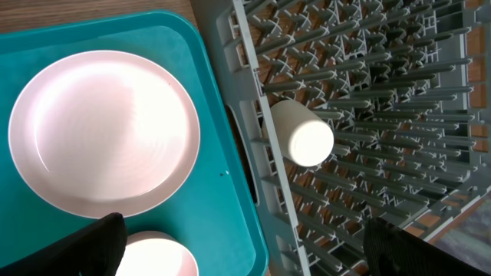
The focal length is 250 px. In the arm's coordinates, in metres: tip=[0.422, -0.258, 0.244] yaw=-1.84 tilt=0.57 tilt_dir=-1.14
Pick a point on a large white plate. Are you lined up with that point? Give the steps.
Large white plate: at (104, 125)
Spot straight below the gripper: (159, 148)
Offset right in the image ≈ -0.060 m
Offset up in the image ≈ 0.029 m
Image right, in the arm's axes = (cos(yaw), sin(yaw)) = (cos(-1.84), sin(-1.84)) = (-0.266, -0.964)
Image up, in the arm's axes = (-sin(yaw), cos(yaw)) = (0.964, -0.266)
Move = offset right * image right + offset up * image up = -0.060 * (-0.266, -0.964) + 0.029 * (0.964, -0.266) = (0.044, 0.050) m
Target = tip + move = (0.422, -0.258) + (0.044, 0.050) = (0.466, -0.208) m
Distance to move = sqrt(0.044^2 + 0.050^2) = 0.067 m
Lined up (within 0.02 m)? 0.067 >= 0.02, so no
